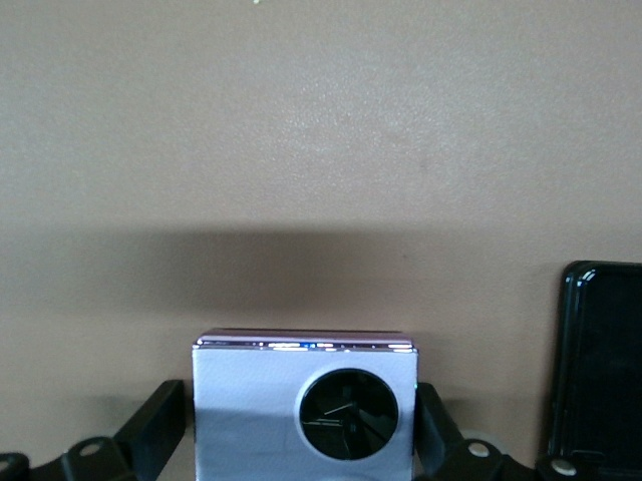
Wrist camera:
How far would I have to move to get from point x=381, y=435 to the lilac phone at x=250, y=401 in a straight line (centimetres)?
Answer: 4.4
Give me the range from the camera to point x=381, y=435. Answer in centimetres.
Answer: 12.5
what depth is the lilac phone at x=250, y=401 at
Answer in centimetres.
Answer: 12.5
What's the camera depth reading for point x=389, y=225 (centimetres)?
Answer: 13.4
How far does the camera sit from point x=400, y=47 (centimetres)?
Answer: 12.7
